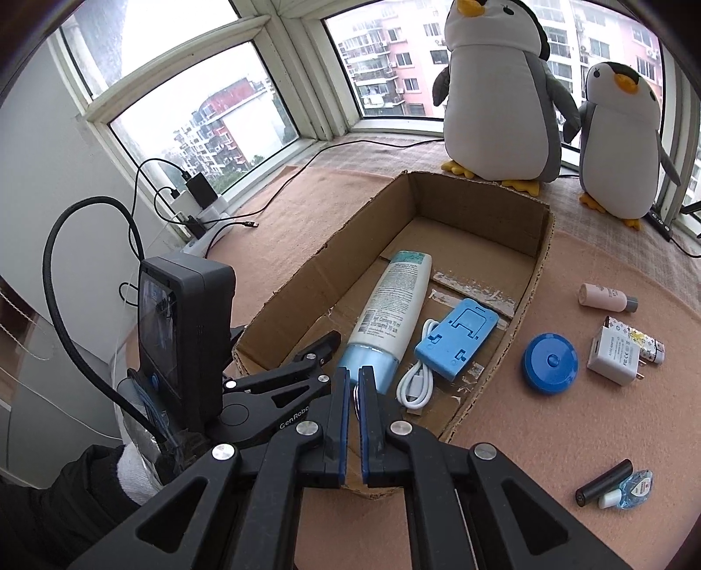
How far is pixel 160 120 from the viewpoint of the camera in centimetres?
33.7

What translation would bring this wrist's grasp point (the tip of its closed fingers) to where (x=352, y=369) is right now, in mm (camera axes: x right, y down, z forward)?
(-1, 10, 62)

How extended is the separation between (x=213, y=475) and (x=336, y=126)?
67.7 cm

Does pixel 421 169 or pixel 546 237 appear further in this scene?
pixel 421 169

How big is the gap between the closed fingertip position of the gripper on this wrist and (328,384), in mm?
45

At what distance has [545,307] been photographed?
200 millimetres

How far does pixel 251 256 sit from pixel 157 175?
268 millimetres

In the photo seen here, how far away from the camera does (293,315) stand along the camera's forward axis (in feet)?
0.788

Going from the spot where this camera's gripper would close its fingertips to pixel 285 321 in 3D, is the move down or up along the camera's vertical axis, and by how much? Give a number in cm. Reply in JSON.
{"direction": "up", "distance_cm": 2.2}

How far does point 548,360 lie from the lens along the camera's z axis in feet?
0.540

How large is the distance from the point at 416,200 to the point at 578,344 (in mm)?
230

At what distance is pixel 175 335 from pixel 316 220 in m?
0.306

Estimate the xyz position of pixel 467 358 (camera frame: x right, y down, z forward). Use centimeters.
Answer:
(8.2, 3.9, 17.7)

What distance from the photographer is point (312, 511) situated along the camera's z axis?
6.60 inches

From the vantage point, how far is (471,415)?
17.7 centimetres

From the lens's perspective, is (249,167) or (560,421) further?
(249,167)

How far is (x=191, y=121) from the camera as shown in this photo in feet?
1.270

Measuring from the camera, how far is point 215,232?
43.8 cm

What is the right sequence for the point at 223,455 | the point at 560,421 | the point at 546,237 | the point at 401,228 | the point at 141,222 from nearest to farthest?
the point at 223,455, the point at 560,421, the point at 546,237, the point at 401,228, the point at 141,222

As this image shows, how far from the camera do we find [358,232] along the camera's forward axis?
0.841 ft

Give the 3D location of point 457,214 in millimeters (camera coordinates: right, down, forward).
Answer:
(113, -97, 265)

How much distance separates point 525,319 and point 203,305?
0.775 feet

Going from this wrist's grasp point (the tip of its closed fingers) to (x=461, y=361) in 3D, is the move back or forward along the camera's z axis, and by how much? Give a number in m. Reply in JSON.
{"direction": "forward", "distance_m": 0.048}

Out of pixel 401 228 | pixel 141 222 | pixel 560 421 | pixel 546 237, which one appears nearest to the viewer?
pixel 560 421

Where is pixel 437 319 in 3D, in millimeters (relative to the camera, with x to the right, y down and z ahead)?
(73, 13, 226)

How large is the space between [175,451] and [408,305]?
0.189 metres

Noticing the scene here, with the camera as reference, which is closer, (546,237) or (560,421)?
(560,421)
